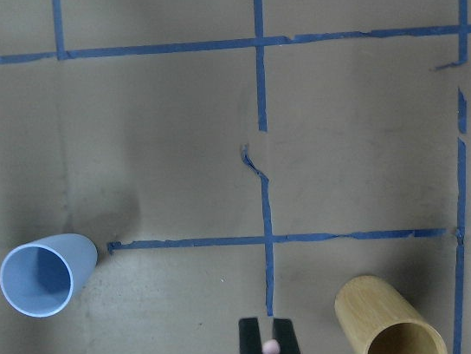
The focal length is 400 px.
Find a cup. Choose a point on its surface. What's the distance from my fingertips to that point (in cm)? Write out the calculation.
Where the fingertips would meet: pixel (266, 346), depth ≈ 16.0 cm
Cup: pixel (44, 272), depth ≈ 47.7 cm
Ahead = object depth - fingertip depth = 47.7 - 16.0 = 31.7 cm
Right of the fingertips ≈ -24.3 cm
Down from the fingertips ≈ 3.1 cm
Distance = √(ahead² + right² + down²) = √(31.7² + (-24.3)² + 3.1²) = 40.1 cm
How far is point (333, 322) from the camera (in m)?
0.515
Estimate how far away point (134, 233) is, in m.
0.512
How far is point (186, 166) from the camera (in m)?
0.497
